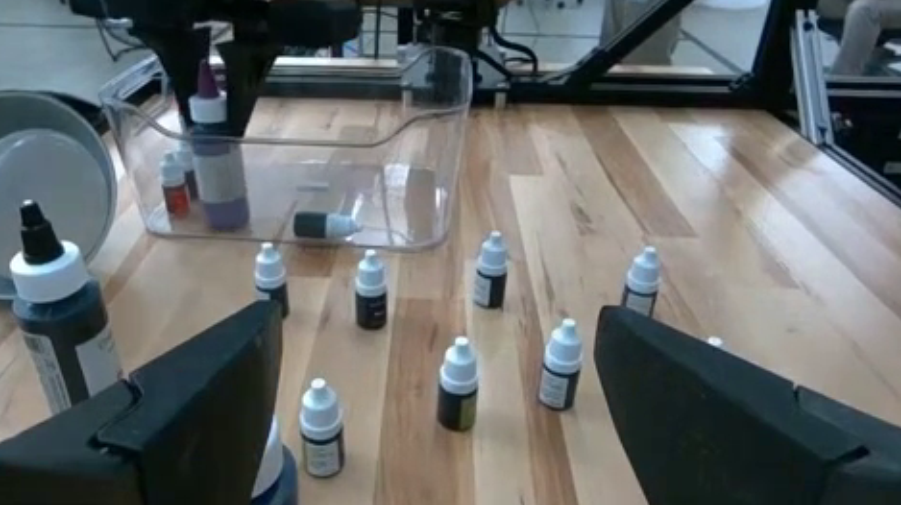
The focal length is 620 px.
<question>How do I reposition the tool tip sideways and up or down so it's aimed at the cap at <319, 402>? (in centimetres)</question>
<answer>Left by 4.3cm, then down by 10.5cm</answer>
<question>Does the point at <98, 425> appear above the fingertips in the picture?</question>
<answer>No</answer>
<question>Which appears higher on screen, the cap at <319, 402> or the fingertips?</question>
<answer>The fingertips</answer>
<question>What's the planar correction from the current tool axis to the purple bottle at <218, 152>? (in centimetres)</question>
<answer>Left by 13.3cm, then down by 4.2cm</answer>
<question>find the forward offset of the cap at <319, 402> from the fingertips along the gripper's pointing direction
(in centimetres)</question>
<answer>Approx. 12.6cm</answer>
